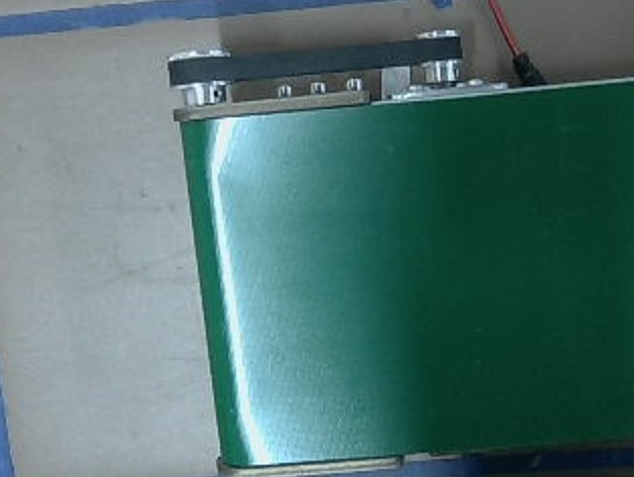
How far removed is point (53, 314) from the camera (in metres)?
0.476

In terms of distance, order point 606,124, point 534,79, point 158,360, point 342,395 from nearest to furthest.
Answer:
point 606,124 < point 342,395 < point 534,79 < point 158,360

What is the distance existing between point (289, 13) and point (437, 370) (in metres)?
0.181

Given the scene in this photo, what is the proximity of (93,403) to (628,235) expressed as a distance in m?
0.276

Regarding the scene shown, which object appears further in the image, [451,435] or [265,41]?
[265,41]

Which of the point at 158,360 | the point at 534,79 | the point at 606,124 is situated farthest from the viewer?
the point at 158,360

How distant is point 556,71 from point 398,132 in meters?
0.106

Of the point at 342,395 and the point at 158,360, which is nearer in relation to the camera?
the point at 342,395

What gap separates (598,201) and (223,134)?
0.156 metres

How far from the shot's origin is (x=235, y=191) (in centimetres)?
38.8

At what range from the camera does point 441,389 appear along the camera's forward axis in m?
0.395

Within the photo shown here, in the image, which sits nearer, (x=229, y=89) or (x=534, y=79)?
(x=229, y=89)

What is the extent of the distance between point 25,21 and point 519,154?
0.244 m

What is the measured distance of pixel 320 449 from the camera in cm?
40.2

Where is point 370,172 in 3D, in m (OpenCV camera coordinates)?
(0.022, -0.027, 0.383)

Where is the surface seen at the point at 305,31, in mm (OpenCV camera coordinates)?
(-5, -98, 444)

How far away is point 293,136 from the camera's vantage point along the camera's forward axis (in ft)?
1.254

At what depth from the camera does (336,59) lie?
0.392m

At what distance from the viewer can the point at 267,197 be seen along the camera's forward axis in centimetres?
38.7

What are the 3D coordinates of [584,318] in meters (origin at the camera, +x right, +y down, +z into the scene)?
(0.112, 0.033, 0.387)

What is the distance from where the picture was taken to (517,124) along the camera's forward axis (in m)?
0.376

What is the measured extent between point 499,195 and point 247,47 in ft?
0.481

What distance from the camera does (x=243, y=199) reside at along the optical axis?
0.388 meters
